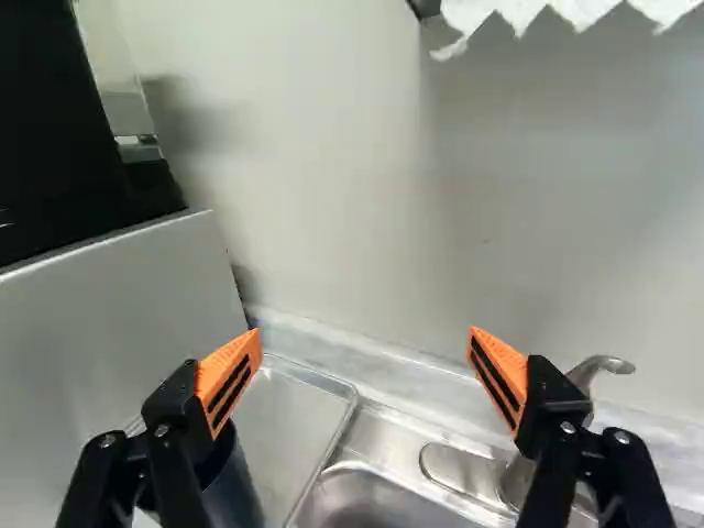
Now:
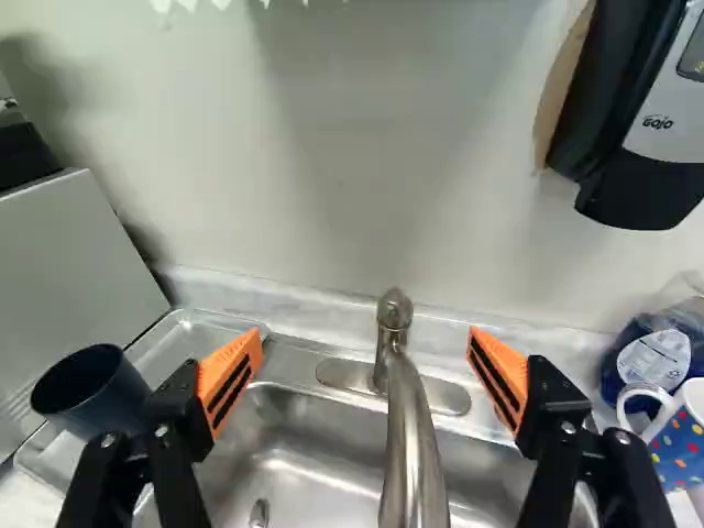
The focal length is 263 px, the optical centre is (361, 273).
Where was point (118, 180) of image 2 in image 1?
[233, 222]
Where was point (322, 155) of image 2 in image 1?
[473, 211]
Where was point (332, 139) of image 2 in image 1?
[491, 194]
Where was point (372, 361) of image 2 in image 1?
[492, 457]
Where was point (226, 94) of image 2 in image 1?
[373, 144]
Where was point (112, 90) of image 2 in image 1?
[251, 137]
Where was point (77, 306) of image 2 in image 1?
[180, 349]
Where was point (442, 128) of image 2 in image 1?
[648, 189]
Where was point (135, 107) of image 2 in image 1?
[271, 154]
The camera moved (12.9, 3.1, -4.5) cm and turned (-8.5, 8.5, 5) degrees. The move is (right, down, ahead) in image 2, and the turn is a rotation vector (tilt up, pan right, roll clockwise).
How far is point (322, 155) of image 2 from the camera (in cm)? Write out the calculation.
Same point in image 1: (473, 211)
Lens distortion: small
With the camera's turn undone = (473, 211) rotated by (8.5, -8.5, -5) degrees = (426, 164)
Disparity in x = 426 - 322 = 104 px
Pixels from centre = 426 - 361 = 65 px
Depth = (focal length * move right - pixels from centre * move ahead) / disparity = (263 * 12.9 - 65 * (-4.5)) / 104 = (3392.7 - (-292.5)) / 104 = 3685.2 / 104 = 35.4 cm
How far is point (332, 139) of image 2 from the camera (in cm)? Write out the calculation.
Same point in image 1: (491, 194)
Lens distortion: small
With the camera's turn undone = (491, 194) rotated by (8.5, -8.5, -5) degrees = (443, 146)
Disparity in x = 443 - 332 = 111 px
Pixels from centre = 443 - 361 = 82 px
Depth = (focal length * move right - pixels from centre * move ahead) / disparity = (263 * 12.9 - 82 * (-4.5)) / 111 = (3392.7 - (-369)) / 111 = 3761.7 / 111 = 33.9 cm
